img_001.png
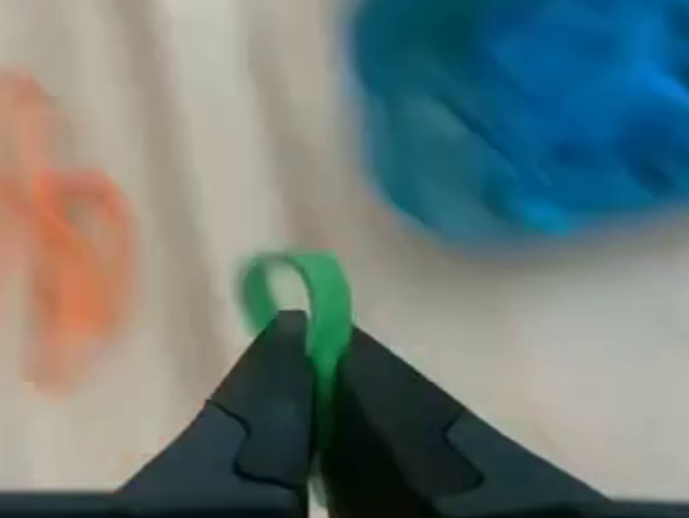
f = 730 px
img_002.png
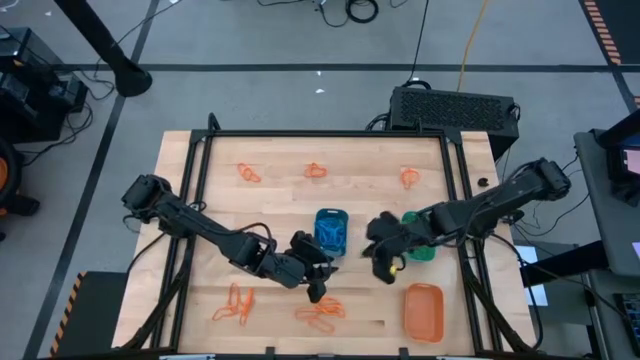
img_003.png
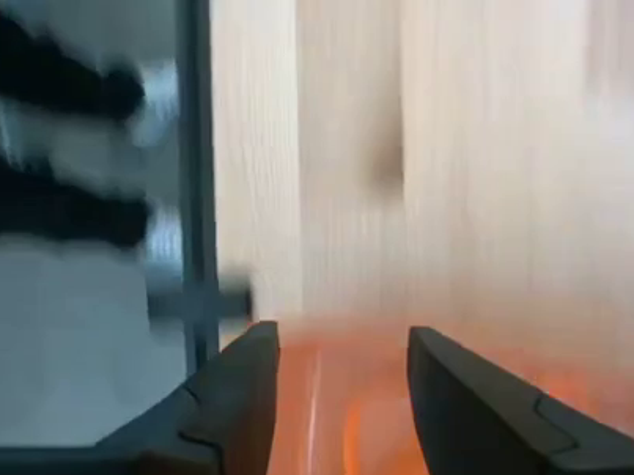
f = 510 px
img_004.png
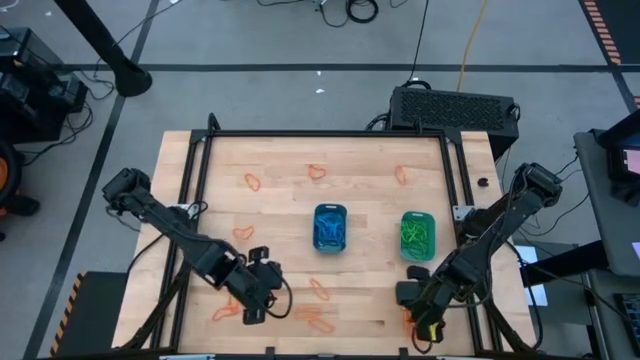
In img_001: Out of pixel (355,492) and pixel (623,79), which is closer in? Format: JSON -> {"value": "pixel (355,492)"}
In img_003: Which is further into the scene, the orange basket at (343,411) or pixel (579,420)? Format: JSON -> {"value": "orange basket at (343,411)"}
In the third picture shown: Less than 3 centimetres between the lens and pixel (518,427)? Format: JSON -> {"value": false}
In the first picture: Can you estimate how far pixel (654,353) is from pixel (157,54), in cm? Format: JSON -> {"value_cm": 23.6}
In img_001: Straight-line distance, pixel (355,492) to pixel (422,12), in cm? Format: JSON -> {"value_cm": 21.6}
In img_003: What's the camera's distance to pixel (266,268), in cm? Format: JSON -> {"value_cm": 23.8}
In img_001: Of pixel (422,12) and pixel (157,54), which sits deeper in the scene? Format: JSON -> {"value": "pixel (157,54)"}
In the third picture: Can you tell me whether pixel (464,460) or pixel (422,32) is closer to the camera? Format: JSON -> {"value": "pixel (464,460)"}
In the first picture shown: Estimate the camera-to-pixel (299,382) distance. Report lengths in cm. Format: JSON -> {"value_cm": 8.1}
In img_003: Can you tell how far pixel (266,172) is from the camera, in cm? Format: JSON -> {"value_cm": 23.8}
